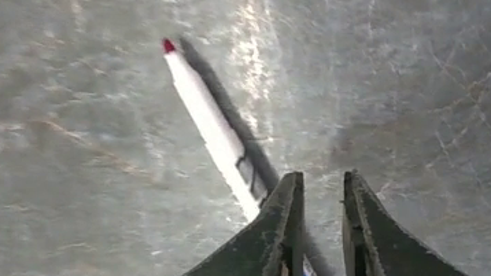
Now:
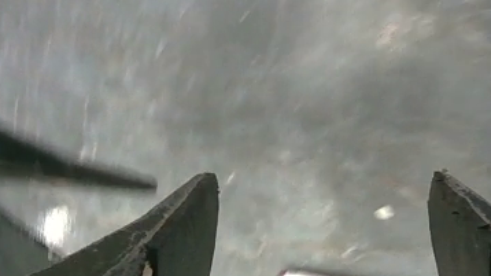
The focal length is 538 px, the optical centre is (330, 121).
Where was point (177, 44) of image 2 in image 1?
out of view
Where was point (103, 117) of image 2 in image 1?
out of view
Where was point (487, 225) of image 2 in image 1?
on the gripper
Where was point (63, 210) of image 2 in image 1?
out of view
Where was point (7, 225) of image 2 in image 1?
out of view
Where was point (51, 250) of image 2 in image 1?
out of view
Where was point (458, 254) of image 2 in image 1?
on the gripper
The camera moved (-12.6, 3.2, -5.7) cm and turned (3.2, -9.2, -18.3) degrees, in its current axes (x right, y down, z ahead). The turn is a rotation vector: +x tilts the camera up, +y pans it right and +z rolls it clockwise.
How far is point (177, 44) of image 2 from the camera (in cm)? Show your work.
Match in image 1: out of view, so can't triangulate
Estimated depth ~ 33.3 cm
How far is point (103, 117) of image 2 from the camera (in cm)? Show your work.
Match in image 1: out of view, so can't triangulate
Estimated depth ~ 36.7 cm
